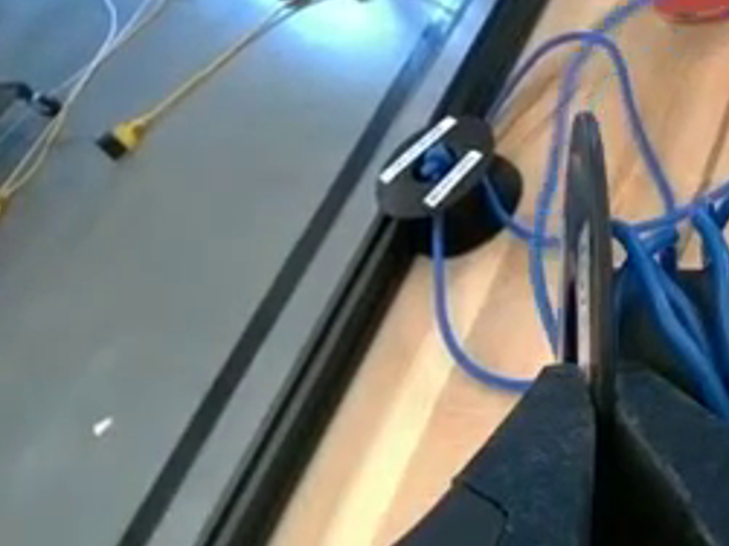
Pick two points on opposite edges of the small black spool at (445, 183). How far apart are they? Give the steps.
Physical size: about 6.4 cm
Edges: (416, 138), (482, 241)
Size in pixels = sqrt((482 - 416)^2 + (241 - 138)^2) = 122 px
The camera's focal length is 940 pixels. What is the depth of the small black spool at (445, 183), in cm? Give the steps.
Distance from the camera = focal length * physical size / size in pixels = 940 * 6.4 / 122 = 49.3 cm
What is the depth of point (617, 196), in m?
0.451
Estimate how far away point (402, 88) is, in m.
2.376
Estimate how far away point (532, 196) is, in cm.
48.0
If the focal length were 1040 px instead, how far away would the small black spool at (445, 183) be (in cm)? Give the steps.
Distance from the camera = focal length * physical size / size in pixels = 1040 * 6.4 / 122 = 54.6 cm
